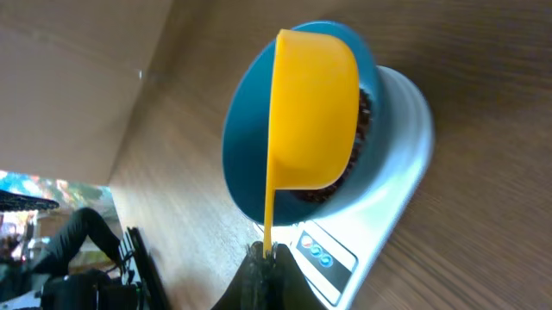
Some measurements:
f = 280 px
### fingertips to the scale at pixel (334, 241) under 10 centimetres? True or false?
false

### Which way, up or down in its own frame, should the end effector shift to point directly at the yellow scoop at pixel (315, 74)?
up

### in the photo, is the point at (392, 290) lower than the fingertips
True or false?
true

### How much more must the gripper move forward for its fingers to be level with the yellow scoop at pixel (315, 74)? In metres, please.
0.032 metres

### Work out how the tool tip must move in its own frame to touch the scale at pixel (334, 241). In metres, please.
right 0.056 metres; down 0.112 metres; forward 0.133 metres

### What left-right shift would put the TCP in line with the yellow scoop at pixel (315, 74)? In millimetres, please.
right 15 millimetres

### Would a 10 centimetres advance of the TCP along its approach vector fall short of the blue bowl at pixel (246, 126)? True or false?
true

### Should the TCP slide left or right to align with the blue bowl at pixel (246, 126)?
left

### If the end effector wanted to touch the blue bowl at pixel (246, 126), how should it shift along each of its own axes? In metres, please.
left 0.030 metres; down 0.025 metres; forward 0.211 metres

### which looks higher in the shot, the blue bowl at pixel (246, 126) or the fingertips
the blue bowl at pixel (246, 126)

